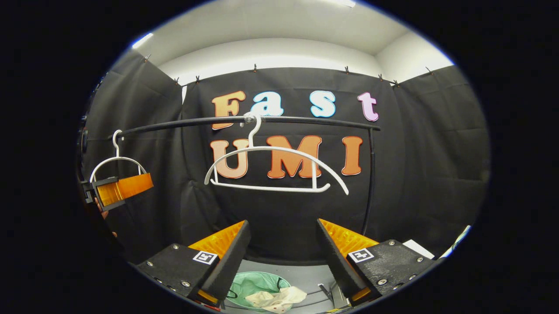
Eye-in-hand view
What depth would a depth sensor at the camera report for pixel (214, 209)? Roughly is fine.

About 104 centimeters.

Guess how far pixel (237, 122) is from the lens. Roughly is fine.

About 29 centimeters.

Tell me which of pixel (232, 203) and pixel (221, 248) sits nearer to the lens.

Pixel (221, 248).

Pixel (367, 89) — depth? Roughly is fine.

About 86 centimeters.

